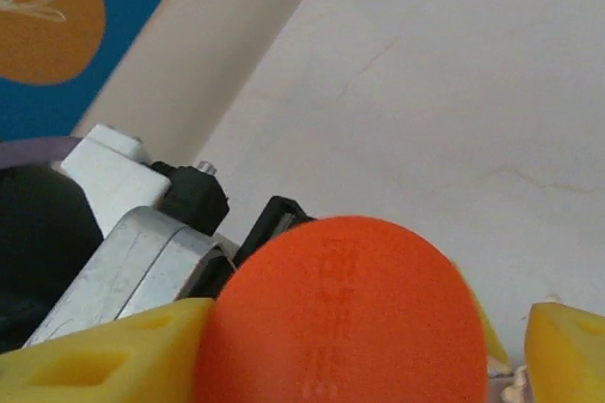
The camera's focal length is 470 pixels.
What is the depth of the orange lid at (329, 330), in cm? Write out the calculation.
True size: about 4.7 cm
Endpoints: (206, 330), (481, 330)
Size in the image = 481 - 206 = 275 px
Distance from the camera = focal length * true size / size in the image = 470 * 4.7 / 275 = 8.0 cm
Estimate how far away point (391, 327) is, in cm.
7.8
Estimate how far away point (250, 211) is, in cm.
55.0
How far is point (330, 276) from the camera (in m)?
0.08
